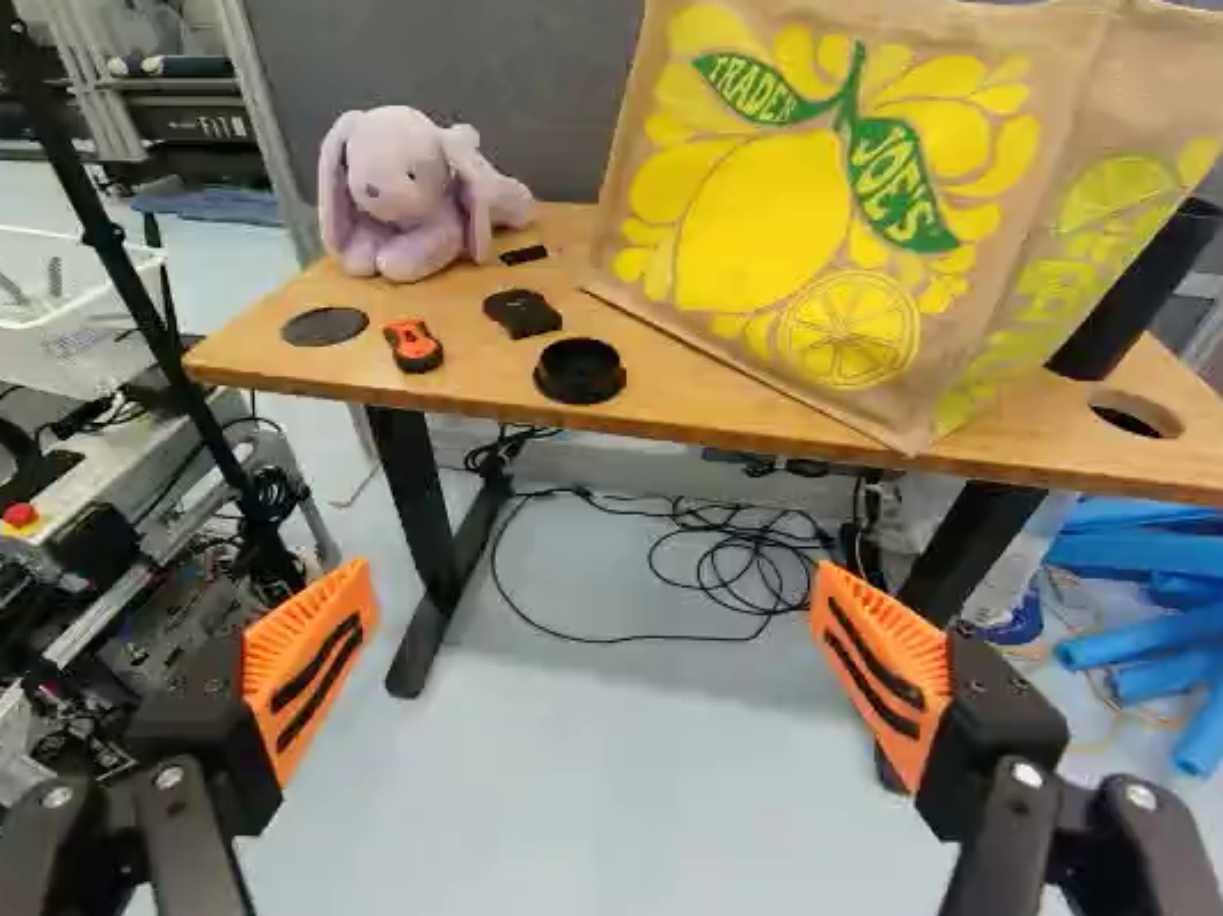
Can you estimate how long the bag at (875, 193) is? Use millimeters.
About 444 millimeters.
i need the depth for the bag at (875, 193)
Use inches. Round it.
18 inches from the camera.
